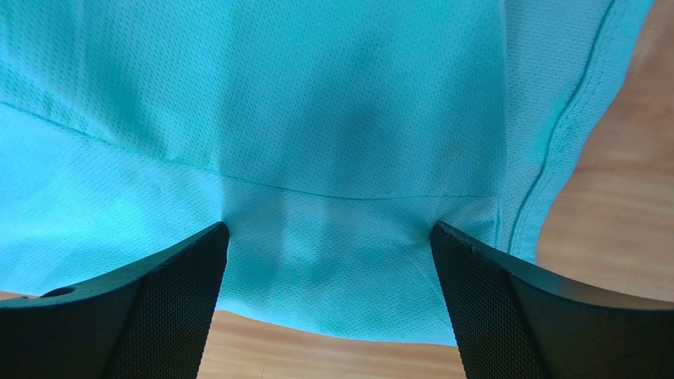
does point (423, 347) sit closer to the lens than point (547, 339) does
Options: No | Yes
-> No
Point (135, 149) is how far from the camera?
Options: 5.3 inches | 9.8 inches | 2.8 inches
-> 5.3 inches
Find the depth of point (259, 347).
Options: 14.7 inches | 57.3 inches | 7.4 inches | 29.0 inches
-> 7.4 inches
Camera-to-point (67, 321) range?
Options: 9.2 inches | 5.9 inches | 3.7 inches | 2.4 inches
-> 2.4 inches
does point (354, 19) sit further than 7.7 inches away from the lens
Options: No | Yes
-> No
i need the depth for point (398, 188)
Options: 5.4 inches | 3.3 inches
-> 5.4 inches
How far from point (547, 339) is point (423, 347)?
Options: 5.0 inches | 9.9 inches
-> 5.0 inches
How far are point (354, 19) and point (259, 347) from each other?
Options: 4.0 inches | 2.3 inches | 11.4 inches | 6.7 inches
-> 6.7 inches
